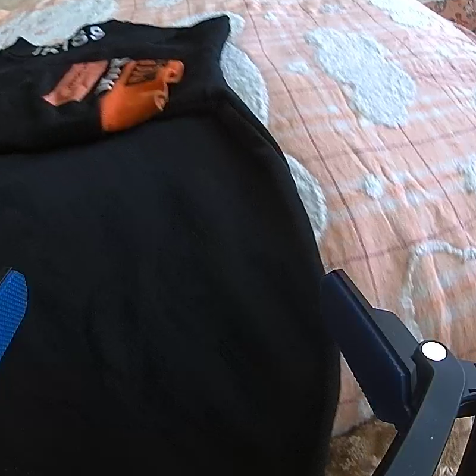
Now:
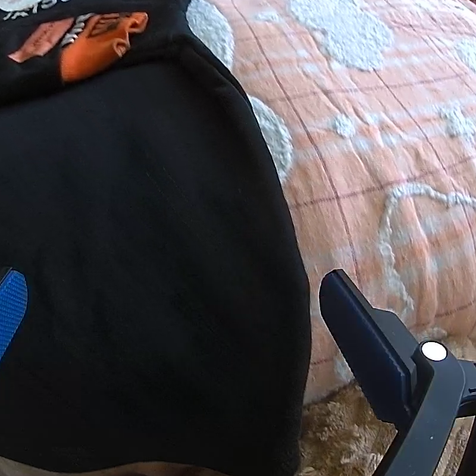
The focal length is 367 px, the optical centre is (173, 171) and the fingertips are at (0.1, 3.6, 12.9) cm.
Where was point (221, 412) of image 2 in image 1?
[258, 448]
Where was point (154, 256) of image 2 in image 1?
[201, 311]
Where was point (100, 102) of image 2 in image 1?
[141, 156]
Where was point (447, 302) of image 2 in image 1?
[458, 347]
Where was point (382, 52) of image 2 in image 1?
[406, 106]
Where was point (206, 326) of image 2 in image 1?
[248, 374]
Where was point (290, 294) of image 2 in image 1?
[324, 346]
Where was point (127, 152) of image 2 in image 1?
[172, 210]
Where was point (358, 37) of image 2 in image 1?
[384, 91]
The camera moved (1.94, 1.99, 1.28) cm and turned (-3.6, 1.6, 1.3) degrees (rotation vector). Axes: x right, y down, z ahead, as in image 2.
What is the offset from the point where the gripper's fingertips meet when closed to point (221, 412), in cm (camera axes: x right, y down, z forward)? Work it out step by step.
In image 1: (258, 448)
Lens distortion: too large to triangulate
Estimated depth ≈ 12.7 cm
Right of the camera ≈ 2.0 cm
Down from the camera ≈ 10.0 cm
From the fingertips = (right, down, depth) - fingertips = (2.0, 10.0, 12.7) - (0.1, 3.6, 12.9) = (1.9, 6.4, -0.2) cm
Between the fingers? no
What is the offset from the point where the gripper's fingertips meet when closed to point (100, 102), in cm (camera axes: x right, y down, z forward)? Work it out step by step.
In image 1: (141, 156)
Lens distortion: small
Without the rotation = (141, 156) rotated by (3.6, -1.6, -1.3) degrees = (130, 134)
Disparity in y = 134 - 102 = 32 px
Pixels from centre = 134 - 171 = -37 px
Depth = (focal length * move down - pixels from centre * move ahead) / disparity = (367 * 1.99 - (-37) * 1.28) / 32 = (730.33 - (-47.36)) / 32 = 777.69 / 32 = 24.3 cm
Right of the camera = (x - centre x) * depth / focal length = (100 - 173) * 24.3 / 367 = -4.8 cm
Down from the camera = (y - centre y) * depth / focal length = (102 - 171) * 24.3 / 367 = -4.6 cm
From the fingertips = (right, down, depth) - fingertips = (-4.8, -4.6, 24.3) - (0.1, 3.6, 12.9) = (-4.9, -8.2, 11.4) cm
Between the fingers? no
